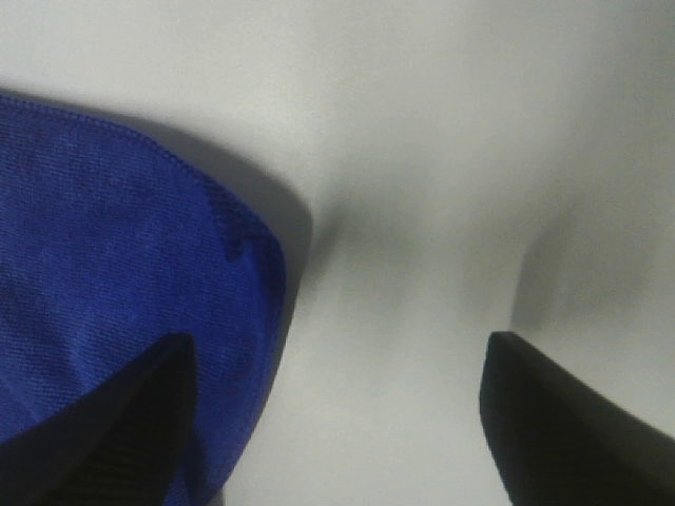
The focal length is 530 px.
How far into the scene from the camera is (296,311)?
157 millimetres

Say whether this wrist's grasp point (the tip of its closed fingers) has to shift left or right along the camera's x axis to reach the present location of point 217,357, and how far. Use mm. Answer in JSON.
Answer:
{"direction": "left", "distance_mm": 37}

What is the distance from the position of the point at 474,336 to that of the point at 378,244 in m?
0.037

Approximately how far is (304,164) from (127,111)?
0.176ft

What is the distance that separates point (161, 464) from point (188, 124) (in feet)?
0.292

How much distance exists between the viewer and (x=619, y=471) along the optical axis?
69 millimetres

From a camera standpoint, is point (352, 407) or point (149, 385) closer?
point (149, 385)

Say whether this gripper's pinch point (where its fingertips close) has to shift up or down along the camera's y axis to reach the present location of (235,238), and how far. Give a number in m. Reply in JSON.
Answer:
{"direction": "up", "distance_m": 0.030}

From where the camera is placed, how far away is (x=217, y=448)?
0.563ft

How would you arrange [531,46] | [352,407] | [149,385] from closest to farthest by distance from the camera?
[149,385] → [531,46] → [352,407]

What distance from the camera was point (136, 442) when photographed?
0.290 feet

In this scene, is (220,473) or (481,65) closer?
(481,65)

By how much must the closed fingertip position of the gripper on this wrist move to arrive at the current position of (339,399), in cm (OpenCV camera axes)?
(0.0, 1.9, 4.1)

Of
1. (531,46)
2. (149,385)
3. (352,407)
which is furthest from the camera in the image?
(352,407)

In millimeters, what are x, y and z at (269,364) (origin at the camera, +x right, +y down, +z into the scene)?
(-20, 39, 158)

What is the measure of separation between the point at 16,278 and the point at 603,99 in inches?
6.97

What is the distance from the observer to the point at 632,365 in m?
0.140

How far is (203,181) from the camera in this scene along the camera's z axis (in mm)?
144

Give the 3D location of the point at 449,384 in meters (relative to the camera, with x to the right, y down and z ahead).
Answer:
(0.032, 0.043, 0.153)

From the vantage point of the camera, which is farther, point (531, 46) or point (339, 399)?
point (339, 399)

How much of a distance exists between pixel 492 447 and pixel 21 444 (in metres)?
0.089

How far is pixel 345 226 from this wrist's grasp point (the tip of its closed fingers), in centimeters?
4.3

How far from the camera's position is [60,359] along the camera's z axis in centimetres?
16.9

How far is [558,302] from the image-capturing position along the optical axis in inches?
5.52

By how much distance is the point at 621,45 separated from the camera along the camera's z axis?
123 millimetres

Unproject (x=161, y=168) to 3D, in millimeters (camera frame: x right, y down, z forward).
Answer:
(-49, -19, 148)
